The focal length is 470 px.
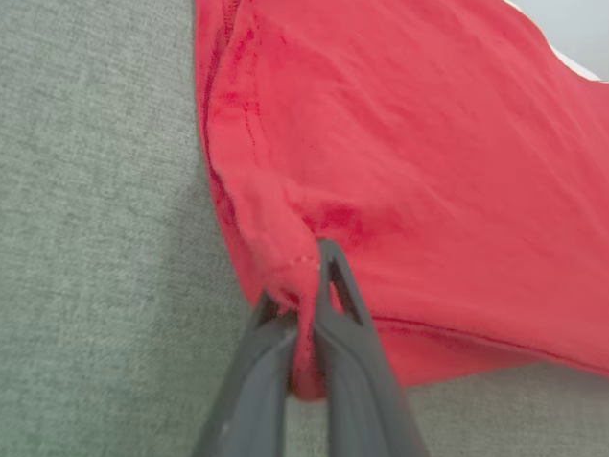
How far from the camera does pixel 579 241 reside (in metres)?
0.23

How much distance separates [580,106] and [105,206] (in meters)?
0.33

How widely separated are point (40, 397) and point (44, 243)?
0.118 feet

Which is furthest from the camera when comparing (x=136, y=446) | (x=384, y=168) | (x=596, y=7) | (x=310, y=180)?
(x=596, y=7)

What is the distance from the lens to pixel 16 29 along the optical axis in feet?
0.44

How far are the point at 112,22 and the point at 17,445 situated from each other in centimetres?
12.8

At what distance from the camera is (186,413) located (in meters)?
0.11

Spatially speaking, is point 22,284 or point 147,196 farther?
point 147,196

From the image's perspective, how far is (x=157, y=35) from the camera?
0.16m

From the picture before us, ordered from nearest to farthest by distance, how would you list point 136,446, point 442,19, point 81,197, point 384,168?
point 136,446
point 81,197
point 384,168
point 442,19

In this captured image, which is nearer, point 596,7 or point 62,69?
point 62,69

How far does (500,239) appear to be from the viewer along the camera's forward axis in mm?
200

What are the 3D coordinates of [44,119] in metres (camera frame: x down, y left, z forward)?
(-0.029, 0.070, 0.125)

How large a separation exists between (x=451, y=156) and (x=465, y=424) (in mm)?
118

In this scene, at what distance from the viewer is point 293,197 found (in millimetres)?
138

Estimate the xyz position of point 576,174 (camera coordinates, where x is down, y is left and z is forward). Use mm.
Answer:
(-31, -157, 266)

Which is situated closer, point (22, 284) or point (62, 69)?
point (22, 284)

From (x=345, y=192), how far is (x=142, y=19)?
9.2 cm

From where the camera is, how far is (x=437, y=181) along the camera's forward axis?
200 millimetres

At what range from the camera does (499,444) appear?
5.91 inches

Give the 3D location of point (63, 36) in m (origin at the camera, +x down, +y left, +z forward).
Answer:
(-0.058, 0.073, 0.141)

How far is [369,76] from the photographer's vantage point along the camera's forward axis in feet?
0.69

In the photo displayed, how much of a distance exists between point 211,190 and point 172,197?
0.039 ft
